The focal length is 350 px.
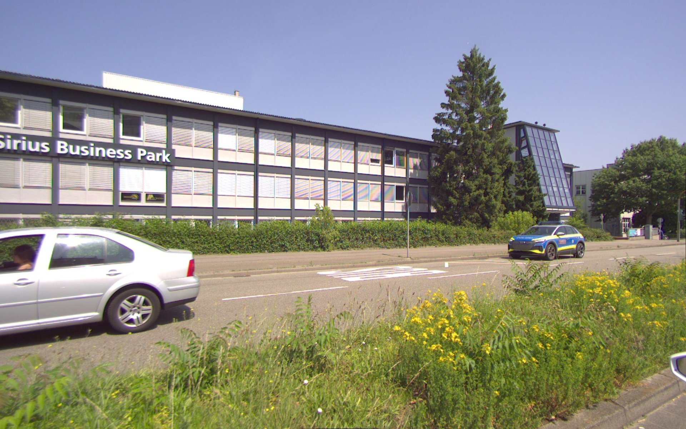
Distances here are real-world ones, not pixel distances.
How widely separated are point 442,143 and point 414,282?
89.3 feet

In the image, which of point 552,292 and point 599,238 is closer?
point 552,292

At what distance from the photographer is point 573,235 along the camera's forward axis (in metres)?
17.4

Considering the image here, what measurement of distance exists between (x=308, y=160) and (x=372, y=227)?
1404 cm

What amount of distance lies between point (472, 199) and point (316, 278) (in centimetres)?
2475

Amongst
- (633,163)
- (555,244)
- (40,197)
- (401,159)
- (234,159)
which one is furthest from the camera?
(633,163)

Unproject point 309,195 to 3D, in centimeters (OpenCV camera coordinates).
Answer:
(-327, -185, 3179)

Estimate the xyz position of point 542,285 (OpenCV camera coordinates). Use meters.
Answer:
(3.11, 1.03, 5.54)

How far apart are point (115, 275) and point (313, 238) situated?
504 inches

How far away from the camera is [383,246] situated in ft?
62.1

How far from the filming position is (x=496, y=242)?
23.8 metres

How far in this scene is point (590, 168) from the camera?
64.0 metres

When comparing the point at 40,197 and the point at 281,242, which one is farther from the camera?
the point at 40,197

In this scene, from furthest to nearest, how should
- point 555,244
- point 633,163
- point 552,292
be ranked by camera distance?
point 633,163
point 555,244
point 552,292

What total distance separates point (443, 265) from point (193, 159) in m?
21.5

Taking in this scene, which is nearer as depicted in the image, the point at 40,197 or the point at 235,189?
the point at 40,197

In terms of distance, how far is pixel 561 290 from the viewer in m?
4.71

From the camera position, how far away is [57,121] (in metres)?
22.6

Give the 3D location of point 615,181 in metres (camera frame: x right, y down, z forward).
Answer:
(44.17, -5.61, 57.59)

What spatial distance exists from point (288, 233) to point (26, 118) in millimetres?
18941

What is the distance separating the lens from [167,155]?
84.2ft

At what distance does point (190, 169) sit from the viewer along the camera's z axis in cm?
2664

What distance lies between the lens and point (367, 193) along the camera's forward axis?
115 ft
